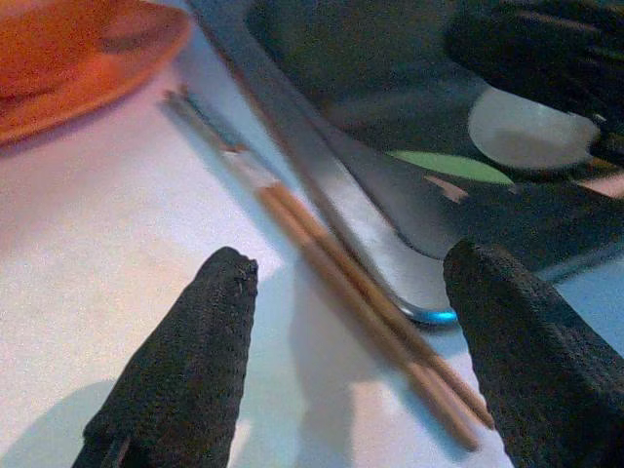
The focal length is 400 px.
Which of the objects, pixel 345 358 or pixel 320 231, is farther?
pixel 320 231

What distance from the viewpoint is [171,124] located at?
21.6cm

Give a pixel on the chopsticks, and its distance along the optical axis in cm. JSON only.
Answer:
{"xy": [341, 282], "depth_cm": 14.8}

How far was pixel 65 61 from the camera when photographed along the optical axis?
221 mm

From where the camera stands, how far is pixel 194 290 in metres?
0.081

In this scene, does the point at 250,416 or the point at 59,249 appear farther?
the point at 59,249

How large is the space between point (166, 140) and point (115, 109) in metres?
0.046

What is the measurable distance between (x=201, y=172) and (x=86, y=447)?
15.0 centimetres

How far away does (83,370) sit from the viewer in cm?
12.6

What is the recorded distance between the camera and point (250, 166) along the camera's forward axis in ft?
0.635

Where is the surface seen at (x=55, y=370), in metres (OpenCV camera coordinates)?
(-0.084, 0.043, 0.126)

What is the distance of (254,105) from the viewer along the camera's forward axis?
23.3cm

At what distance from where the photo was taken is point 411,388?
126 mm

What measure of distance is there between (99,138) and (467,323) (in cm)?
20.2

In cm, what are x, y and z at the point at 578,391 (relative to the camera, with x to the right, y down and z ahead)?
(3.9, 2.3, 5.8)

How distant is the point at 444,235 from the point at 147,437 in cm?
13.8

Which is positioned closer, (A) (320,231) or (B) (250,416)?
(B) (250,416)

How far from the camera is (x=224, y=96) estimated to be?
0.240m
